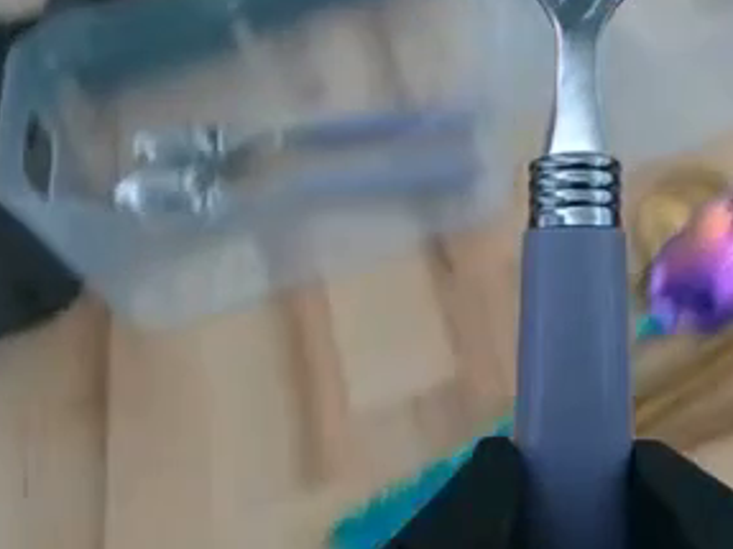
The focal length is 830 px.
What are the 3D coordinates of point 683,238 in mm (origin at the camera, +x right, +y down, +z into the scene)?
(116, -14, 290)

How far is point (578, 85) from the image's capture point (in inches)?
4.06

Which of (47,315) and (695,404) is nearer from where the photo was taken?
(695,404)

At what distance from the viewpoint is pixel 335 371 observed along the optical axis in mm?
320

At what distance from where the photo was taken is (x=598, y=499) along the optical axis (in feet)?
0.300

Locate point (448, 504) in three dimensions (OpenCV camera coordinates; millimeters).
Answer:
(8, 23, 82)

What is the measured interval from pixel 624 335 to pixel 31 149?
320mm

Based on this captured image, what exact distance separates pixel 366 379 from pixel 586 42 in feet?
0.725

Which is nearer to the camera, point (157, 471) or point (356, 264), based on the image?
point (157, 471)

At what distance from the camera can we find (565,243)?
98 mm

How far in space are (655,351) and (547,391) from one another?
8.02 inches

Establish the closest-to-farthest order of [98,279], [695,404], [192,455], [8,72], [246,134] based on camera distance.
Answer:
1. [695,404]
2. [192,455]
3. [98,279]
4. [8,72]
5. [246,134]

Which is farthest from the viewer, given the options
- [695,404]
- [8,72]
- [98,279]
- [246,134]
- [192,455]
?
[246,134]

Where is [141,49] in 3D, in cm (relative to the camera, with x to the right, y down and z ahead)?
(-12.2, -12.5, 50.0)

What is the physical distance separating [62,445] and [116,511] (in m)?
0.044

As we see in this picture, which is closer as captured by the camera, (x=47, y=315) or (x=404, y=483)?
(x=404, y=483)

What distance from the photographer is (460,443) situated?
28.0 centimetres

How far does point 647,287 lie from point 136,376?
8.04 inches

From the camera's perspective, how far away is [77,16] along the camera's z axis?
0.481 m

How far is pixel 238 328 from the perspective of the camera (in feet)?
1.154

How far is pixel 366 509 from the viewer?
26.5cm

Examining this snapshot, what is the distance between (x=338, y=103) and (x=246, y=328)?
5.88 inches

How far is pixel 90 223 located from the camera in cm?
31.8
